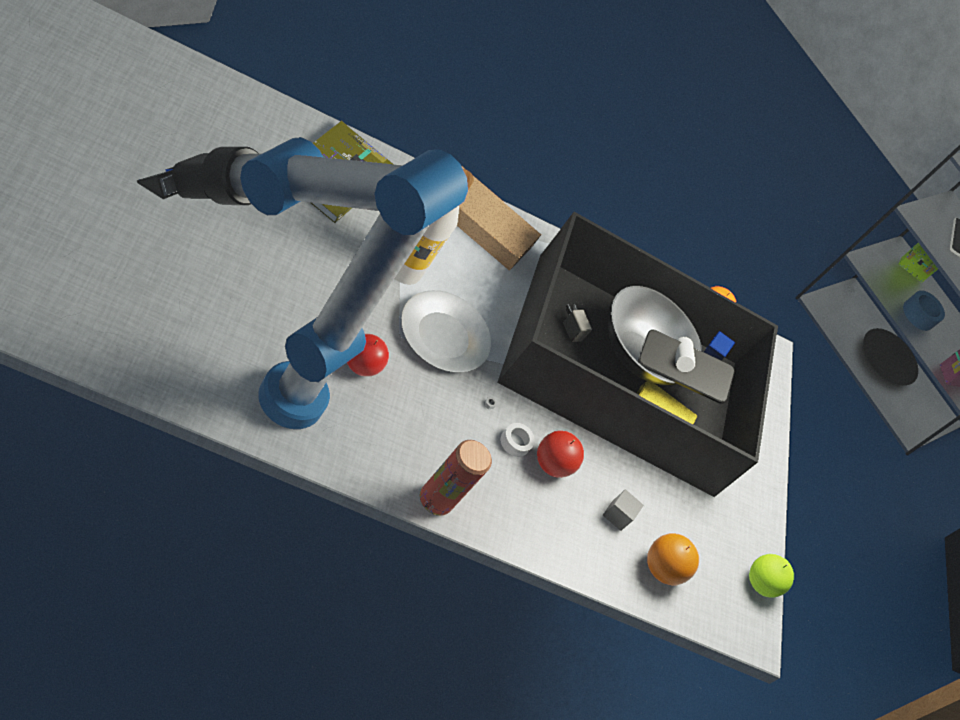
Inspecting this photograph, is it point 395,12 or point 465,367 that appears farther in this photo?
point 395,12

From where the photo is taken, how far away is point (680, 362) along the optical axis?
6.565 ft

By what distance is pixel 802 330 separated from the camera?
3768 millimetres

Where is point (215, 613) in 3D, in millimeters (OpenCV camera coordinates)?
(-524, 502, 2506)

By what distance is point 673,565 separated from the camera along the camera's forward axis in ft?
6.020

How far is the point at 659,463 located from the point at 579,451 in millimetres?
187

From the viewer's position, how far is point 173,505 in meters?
2.592

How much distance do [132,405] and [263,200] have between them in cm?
34.5

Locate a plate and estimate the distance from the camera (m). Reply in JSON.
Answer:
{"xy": [446, 331], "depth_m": 1.963}

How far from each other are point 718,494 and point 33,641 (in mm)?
1277

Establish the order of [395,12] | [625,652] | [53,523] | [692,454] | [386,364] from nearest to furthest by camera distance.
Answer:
[386,364]
[692,454]
[53,523]
[625,652]
[395,12]

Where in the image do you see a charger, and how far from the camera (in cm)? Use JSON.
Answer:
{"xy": [576, 324], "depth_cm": 204.9}

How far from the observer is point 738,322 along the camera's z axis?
7.018 feet

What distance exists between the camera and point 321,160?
4.901 feet

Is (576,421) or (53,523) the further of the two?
(53,523)

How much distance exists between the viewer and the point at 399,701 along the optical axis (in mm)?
2574

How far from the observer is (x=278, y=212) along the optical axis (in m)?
1.528

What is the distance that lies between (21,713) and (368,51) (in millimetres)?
2086

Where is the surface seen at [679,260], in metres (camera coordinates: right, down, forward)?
(0.583, -0.291, 3.698)
